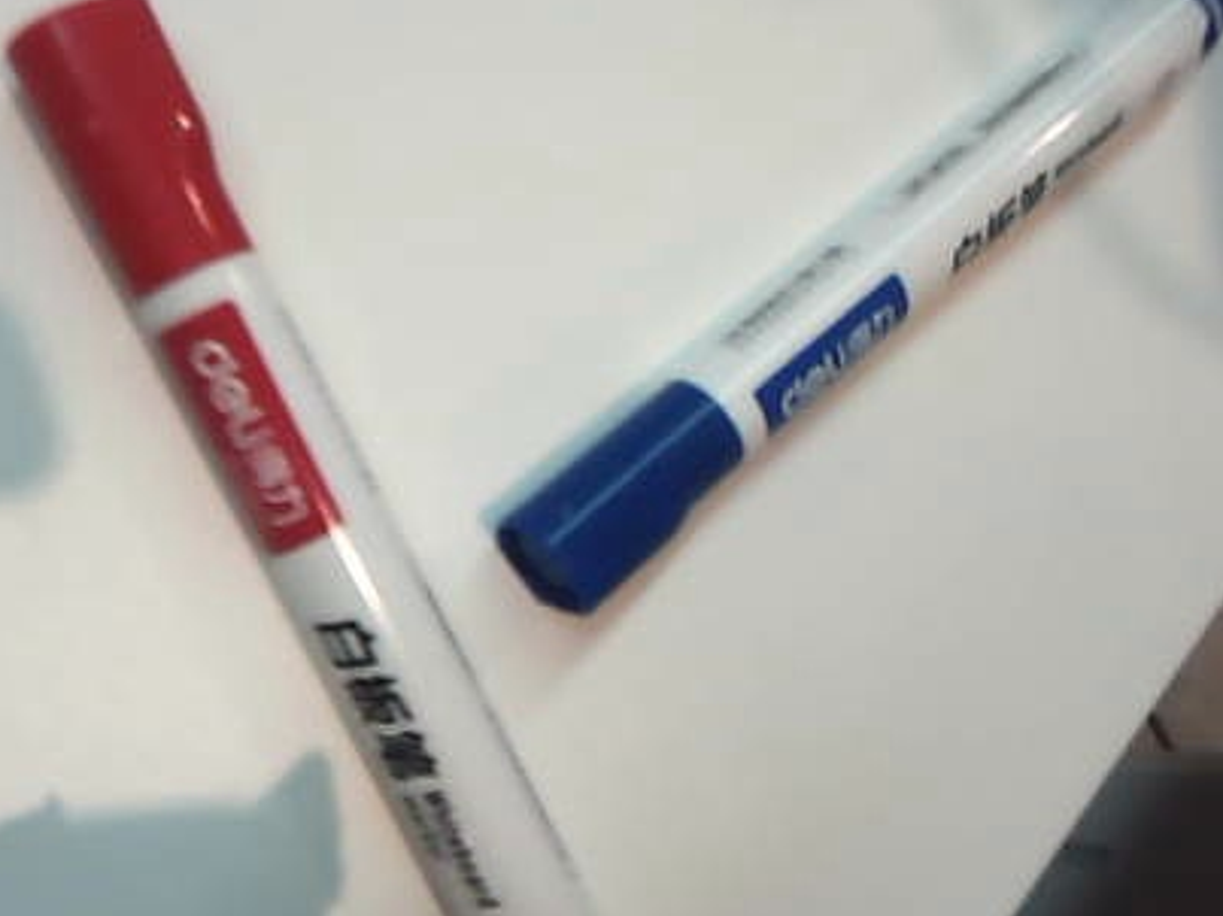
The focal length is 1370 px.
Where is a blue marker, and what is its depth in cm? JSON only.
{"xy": [578, 538], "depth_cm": 16.7}
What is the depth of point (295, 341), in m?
0.157
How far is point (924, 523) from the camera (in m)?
0.202
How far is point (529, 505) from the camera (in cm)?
17.0
